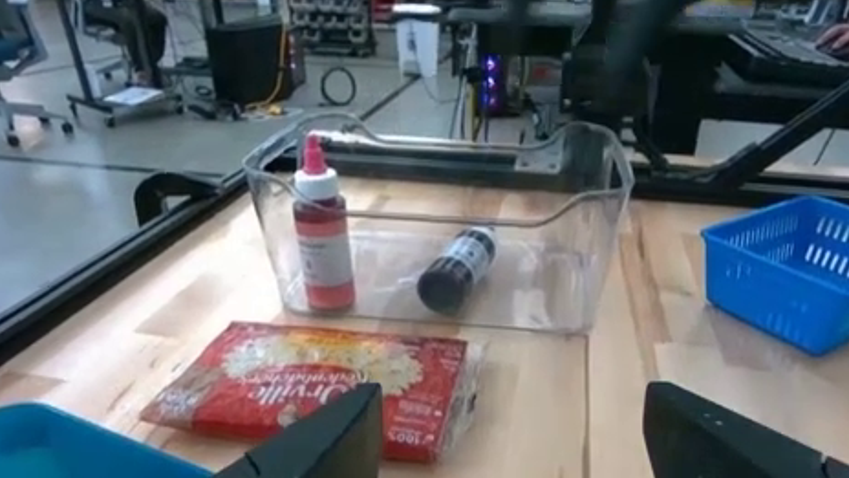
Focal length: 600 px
wondering how long the small bottle at column 319, row 209 is
Answer:
11.7 centimeters
What's the grasp width for the small bottle at column 319, row 209?
Answer:
3.3 centimeters
